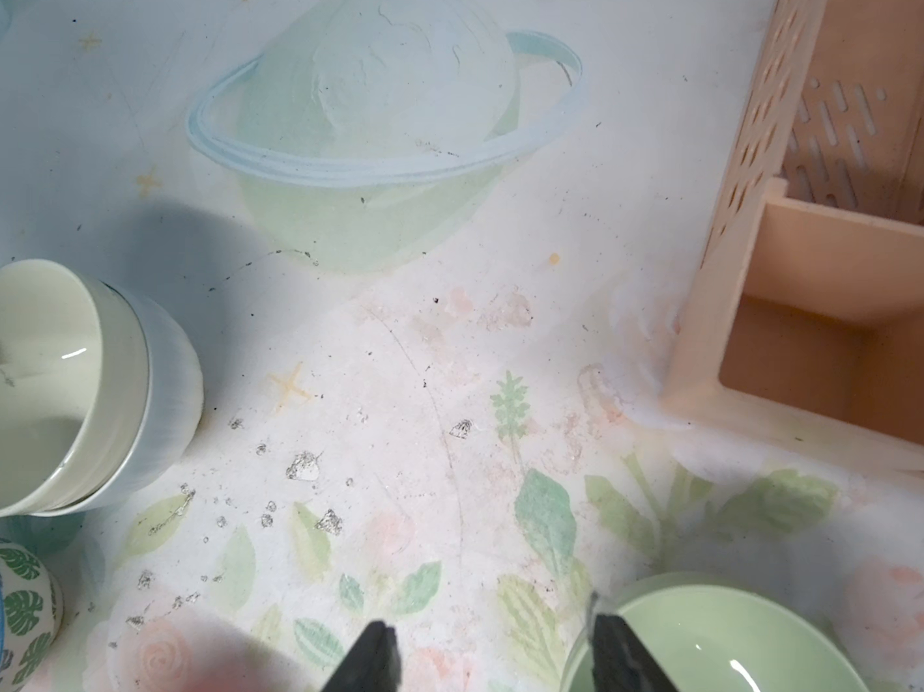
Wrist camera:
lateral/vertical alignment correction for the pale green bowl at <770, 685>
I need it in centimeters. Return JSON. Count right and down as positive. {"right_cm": 13.7, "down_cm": 12.4}
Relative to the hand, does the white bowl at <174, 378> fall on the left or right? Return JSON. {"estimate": "left"}
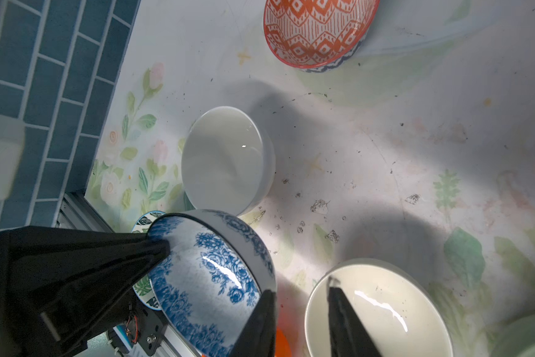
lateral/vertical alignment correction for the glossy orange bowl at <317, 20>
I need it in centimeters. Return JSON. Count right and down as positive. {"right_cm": 2.4, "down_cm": -13.4}
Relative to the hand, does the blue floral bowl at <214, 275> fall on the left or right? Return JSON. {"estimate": "left"}
